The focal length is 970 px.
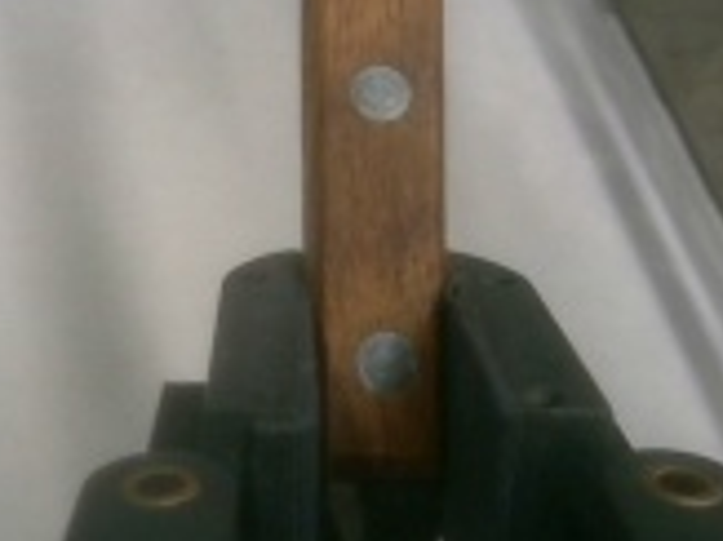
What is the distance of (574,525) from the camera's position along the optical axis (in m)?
0.074

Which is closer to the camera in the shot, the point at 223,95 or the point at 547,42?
the point at 223,95

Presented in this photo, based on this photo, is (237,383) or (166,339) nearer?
(237,383)

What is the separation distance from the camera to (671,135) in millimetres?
221

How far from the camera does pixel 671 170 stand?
8.54 inches

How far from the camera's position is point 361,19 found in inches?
3.29

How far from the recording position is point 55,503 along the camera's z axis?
149 mm

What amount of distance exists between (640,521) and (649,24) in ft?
0.577

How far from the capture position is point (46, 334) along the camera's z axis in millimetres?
159

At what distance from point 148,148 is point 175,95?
0.014 metres

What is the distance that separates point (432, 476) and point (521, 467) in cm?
1.6

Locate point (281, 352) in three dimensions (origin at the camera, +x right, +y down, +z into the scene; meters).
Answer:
(-0.007, 0.007, 0.082)

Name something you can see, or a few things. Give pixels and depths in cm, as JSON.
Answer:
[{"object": "handle", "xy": [365, 24], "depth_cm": 8.4}]

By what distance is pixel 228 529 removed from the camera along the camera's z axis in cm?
6.3

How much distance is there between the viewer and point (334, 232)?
85 millimetres

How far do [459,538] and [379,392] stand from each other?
1.4 centimetres

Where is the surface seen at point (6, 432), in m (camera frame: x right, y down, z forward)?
(-0.057, 0.026, 0.151)
